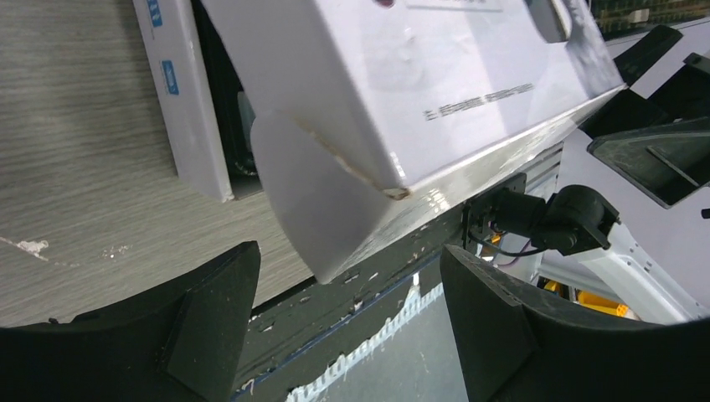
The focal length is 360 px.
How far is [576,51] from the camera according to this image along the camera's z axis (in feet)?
0.640

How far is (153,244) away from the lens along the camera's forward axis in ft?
0.706

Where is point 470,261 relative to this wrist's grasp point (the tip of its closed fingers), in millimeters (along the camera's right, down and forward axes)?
(40, 0, -36)

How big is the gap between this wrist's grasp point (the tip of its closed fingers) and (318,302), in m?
0.199

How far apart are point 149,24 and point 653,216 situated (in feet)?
2.783

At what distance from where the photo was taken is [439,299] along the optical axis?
0.509 meters

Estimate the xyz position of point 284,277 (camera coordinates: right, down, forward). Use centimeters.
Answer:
(-5.8, 6.2, 29.6)

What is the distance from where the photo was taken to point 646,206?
0.685 meters

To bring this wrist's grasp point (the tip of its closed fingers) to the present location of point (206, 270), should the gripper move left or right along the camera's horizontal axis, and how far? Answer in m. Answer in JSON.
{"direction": "left", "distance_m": 0.040}

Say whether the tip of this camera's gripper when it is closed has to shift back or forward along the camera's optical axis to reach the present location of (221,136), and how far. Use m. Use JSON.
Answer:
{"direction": "forward", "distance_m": 0.025}

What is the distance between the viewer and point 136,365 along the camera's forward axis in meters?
0.065

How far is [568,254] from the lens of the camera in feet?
1.583

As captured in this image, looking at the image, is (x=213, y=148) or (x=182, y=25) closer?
(x=182, y=25)

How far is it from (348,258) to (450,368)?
566 millimetres

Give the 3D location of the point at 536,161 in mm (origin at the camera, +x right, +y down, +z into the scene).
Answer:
(335, -75, 665)

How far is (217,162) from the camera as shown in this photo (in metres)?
0.170

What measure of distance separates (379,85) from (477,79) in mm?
49

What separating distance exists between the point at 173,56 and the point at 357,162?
4.46 inches

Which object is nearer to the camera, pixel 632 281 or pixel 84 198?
pixel 84 198

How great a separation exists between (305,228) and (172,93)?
10.6 centimetres

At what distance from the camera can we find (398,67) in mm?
107

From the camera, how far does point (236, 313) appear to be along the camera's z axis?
0.120m

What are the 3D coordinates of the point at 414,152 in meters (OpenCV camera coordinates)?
(0.017, -0.014, 0.103)

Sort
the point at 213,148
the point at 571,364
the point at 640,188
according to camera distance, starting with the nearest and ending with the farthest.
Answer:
1. the point at 571,364
2. the point at 213,148
3. the point at 640,188

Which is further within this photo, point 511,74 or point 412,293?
point 412,293

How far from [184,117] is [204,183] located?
0.034 metres

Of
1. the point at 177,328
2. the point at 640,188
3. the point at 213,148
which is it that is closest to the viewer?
the point at 177,328
